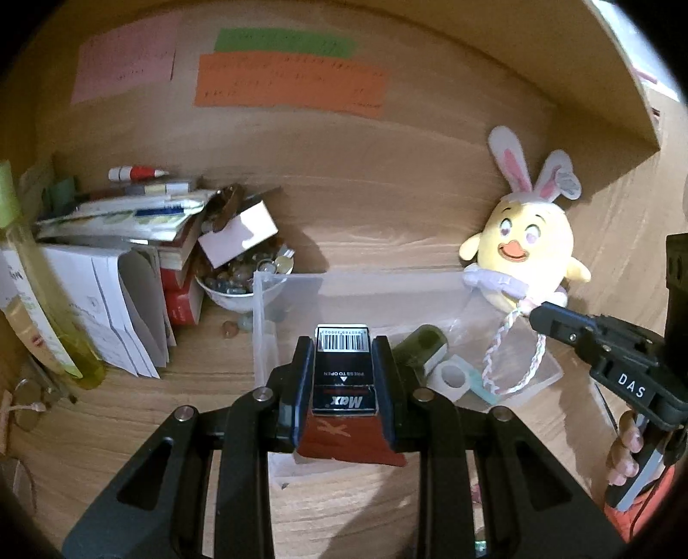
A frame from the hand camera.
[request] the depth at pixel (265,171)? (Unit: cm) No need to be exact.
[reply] 27 cm
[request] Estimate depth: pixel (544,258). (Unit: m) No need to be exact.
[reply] 0.27 m
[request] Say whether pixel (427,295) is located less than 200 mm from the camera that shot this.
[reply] no
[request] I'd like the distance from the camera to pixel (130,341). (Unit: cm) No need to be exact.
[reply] 15 cm
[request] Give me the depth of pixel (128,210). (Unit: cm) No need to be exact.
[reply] 16 cm
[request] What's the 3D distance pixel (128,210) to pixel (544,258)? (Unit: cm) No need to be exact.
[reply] 45 cm
